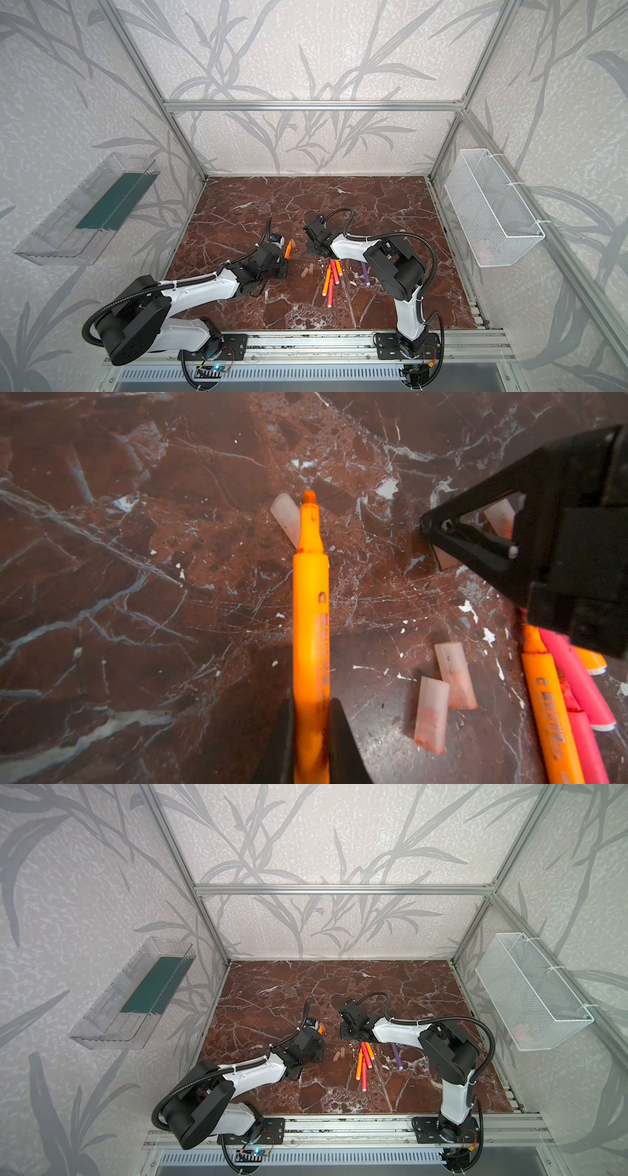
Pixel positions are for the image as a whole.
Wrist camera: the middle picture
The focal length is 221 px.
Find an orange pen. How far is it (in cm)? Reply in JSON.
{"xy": [311, 609], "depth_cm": 8.4}
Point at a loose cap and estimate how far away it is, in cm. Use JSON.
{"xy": [287, 522], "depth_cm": 13.6}
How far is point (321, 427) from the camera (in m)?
0.17
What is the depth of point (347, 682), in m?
0.13
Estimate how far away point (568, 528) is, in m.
0.08
